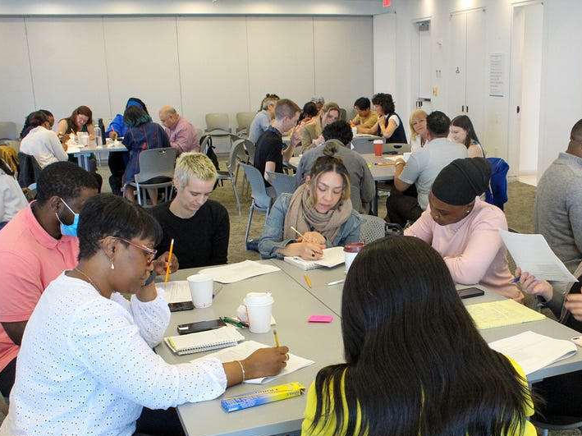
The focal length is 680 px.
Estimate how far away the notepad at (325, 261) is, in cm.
319.7
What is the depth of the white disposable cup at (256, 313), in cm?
232.8
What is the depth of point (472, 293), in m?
2.713
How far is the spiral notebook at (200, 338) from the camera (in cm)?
223.8
